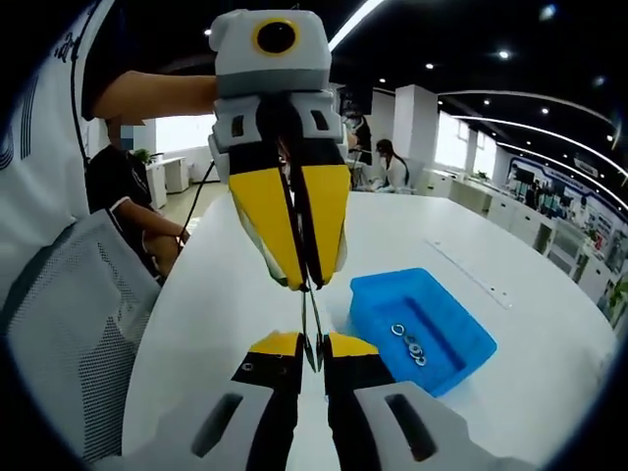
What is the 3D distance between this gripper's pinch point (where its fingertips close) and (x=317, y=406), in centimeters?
9.4

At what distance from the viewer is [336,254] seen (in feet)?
0.31

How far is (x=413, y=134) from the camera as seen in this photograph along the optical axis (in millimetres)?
3459

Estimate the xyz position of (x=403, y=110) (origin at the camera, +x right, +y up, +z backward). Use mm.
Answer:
(1874, 2741, -3474)

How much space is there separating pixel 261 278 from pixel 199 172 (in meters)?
4.66

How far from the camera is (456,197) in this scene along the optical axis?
2.54 metres

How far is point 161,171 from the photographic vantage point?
261.1cm

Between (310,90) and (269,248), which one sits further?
(310,90)

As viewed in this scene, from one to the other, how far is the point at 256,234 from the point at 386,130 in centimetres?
504.3

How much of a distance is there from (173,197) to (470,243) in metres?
4.28

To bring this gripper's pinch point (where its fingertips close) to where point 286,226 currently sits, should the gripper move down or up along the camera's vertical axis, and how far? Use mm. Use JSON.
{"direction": "up", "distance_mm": 68}

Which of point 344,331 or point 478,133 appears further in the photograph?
point 478,133

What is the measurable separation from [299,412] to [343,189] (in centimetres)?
18.7

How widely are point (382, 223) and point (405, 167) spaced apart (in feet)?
6.13

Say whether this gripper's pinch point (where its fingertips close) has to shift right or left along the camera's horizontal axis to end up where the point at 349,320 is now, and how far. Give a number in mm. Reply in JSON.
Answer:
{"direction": "right", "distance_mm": 40}

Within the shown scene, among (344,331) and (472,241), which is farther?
(472,241)

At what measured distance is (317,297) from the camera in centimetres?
28.5

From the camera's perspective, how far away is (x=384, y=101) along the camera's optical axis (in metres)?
3.85

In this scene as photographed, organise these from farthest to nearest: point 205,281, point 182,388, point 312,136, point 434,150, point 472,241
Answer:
1. point 434,150
2. point 472,241
3. point 205,281
4. point 182,388
5. point 312,136

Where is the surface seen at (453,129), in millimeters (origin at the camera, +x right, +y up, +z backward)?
(3645, 2915, -3968)

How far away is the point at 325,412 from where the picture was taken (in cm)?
13.9

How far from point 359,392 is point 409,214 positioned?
698 mm

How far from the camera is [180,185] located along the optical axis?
340.5 centimetres

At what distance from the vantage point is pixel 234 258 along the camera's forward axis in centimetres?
35.6

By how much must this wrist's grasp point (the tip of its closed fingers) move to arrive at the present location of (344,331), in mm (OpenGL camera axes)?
(32, -50, -108)

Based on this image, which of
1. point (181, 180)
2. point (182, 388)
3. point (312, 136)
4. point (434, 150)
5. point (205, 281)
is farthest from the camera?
point (434, 150)

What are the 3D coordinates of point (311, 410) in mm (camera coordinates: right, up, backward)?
(-3, -155, -141)
